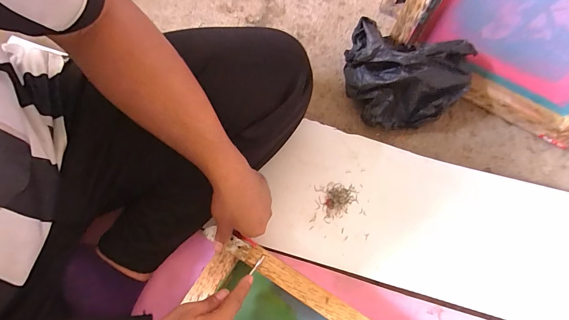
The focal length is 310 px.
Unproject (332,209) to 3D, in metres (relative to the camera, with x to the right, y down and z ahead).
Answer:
(0.081, 0.085, 0.535)

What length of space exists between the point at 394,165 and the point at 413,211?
0.274 ft

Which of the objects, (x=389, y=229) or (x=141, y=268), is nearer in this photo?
(x=141, y=268)

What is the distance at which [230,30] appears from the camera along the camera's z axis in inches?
17.73

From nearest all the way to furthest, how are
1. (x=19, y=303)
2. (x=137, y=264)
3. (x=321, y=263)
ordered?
(x=19, y=303) < (x=137, y=264) < (x=321, y=263)

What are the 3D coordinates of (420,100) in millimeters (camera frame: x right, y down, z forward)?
(227, -100, 525)

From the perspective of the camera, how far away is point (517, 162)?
1.835 ft

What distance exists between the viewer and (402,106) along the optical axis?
0.539 m

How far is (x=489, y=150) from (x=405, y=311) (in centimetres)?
32.1

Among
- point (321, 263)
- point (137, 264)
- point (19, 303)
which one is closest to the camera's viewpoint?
point (19, 303)

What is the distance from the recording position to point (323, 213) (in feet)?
1.754

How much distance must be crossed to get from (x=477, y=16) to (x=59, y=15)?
21.26 inches

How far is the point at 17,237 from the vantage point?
0.317 meters

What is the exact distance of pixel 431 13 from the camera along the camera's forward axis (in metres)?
0.525

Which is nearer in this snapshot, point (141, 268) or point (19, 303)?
point (19, 303)

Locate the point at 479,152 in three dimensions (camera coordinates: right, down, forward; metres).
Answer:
(0.353, -0.013, 0.569)

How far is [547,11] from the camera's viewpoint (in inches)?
17.01

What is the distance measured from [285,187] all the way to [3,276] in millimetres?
373

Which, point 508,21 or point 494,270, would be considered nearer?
point 508,21

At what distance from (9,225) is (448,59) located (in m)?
0.603

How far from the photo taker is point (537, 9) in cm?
43.6

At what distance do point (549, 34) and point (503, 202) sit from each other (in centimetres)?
26.8

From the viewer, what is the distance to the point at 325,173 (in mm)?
550
